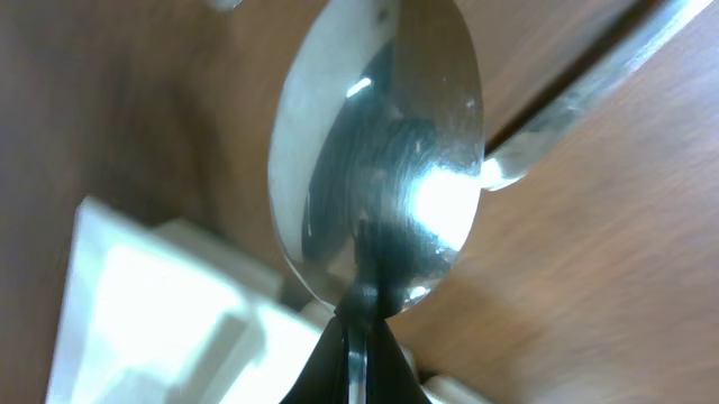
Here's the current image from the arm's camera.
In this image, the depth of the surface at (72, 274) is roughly 0.22 metres.
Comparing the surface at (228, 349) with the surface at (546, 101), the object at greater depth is the surface at (228, 349).
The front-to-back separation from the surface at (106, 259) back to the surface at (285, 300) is 0.05 metres.
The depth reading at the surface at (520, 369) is 0.24 metres.
